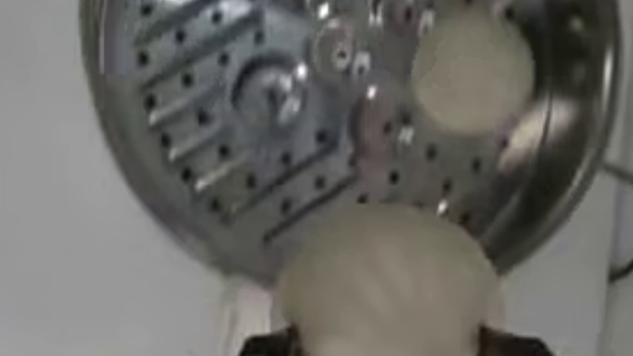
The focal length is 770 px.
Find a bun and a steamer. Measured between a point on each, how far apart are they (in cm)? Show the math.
Bun: at (467, 68), depth ≈ 45.2 cm
Steamer: at (347, 19), depth ≈ 46.6 cm
Difference across the image ≈ 7.8 cm
Depth difference = 46.6 - 45.2 = 1.4 cm
Straight-line distance = √(difference across the image² + depth difference²) = √(7.8² + 1.4²) = 7.9 cm
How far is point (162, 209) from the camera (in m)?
0.41
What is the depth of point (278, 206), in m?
0.45
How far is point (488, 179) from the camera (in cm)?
48.1
